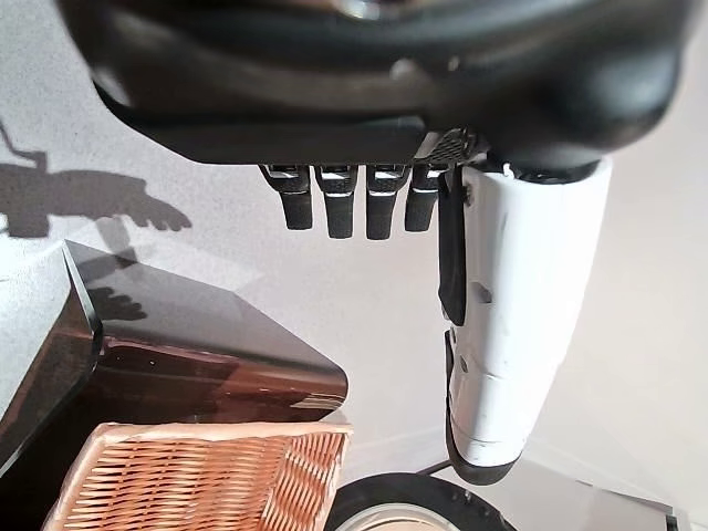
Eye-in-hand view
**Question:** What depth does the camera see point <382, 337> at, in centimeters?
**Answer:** It's 108.2 cm away.

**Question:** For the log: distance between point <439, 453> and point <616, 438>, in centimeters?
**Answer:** 68.9 cm

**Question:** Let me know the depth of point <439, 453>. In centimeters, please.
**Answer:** It's 138.2 cm away.

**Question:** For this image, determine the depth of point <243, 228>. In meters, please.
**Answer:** About 0.734 m from the camera.

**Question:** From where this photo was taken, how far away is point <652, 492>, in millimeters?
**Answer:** It's 1305 mm away.

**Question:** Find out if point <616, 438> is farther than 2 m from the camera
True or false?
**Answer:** false

